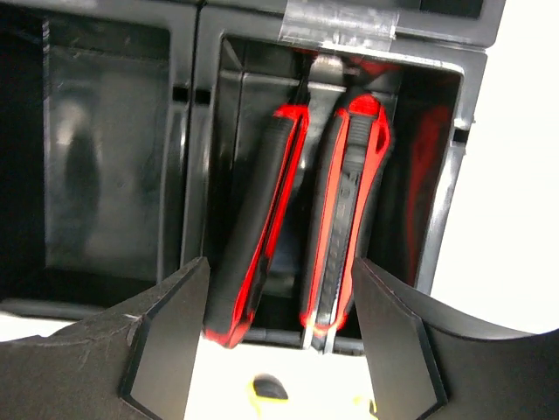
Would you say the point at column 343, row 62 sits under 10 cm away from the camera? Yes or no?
No
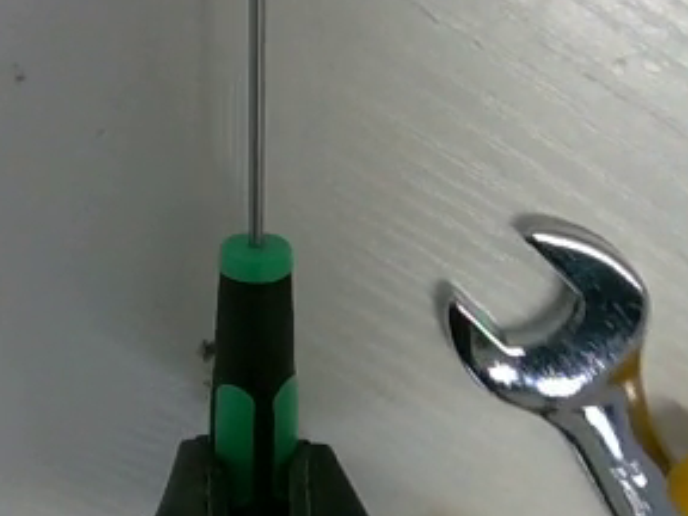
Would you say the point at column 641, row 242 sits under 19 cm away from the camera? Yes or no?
Yes
